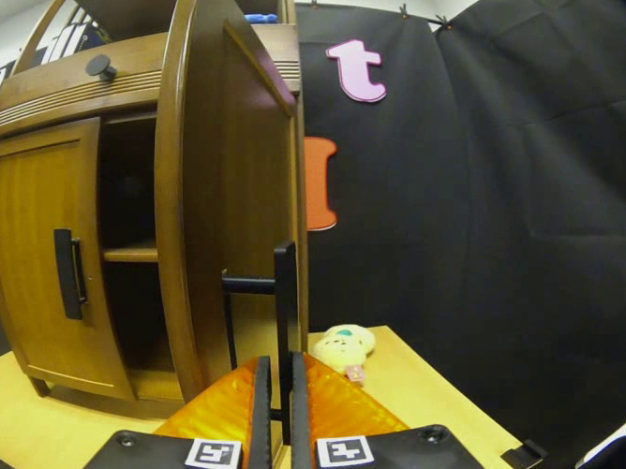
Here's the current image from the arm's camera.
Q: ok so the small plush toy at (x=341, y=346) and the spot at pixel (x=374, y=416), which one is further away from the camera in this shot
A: small plush toy at (x=341, y=346)
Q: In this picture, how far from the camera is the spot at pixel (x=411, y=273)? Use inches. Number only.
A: 42.4
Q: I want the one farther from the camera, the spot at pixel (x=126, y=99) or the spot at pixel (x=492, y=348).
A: spot at pixel (x=492, y=348)
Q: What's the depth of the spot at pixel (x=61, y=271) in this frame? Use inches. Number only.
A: 12.2
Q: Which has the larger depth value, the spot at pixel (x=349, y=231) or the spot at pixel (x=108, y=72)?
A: spot at pixel (x=349, y=231)
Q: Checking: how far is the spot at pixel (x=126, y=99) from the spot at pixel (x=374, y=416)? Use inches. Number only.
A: 18.7
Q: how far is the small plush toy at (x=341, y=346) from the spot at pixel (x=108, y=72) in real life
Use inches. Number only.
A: 33.2
